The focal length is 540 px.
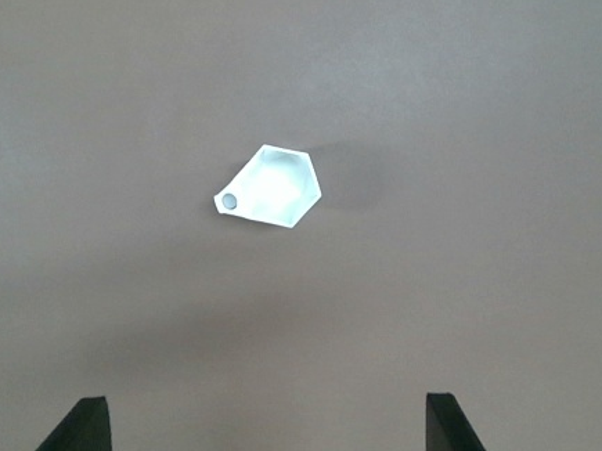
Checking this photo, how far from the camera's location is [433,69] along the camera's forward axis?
60.3cm

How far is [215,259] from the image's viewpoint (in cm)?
65.1

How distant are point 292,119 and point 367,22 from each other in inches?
5.43

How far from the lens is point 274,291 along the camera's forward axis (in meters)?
0.65

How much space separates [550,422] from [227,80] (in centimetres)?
57.3

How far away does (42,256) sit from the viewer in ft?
2.15

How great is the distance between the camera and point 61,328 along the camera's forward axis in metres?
0.67

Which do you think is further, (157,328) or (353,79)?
(157,328)

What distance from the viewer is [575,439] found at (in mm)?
668

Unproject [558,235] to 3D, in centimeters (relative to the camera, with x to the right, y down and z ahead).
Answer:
(30.4, 1.2, 62.8)

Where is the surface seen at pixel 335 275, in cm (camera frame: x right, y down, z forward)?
(4.2, 6.1, 64.8)

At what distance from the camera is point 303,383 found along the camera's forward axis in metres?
0.67

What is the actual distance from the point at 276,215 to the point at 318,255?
73 mm

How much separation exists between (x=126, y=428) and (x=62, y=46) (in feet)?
1.56

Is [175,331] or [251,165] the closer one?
[251,165]

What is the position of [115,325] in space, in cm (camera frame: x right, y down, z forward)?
(-22.9, 12.4, 66.7)

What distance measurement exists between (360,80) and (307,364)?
348mm

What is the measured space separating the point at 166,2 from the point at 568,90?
0.47 metres

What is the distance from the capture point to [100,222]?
64.6 centimetres

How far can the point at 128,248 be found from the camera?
2.135ft
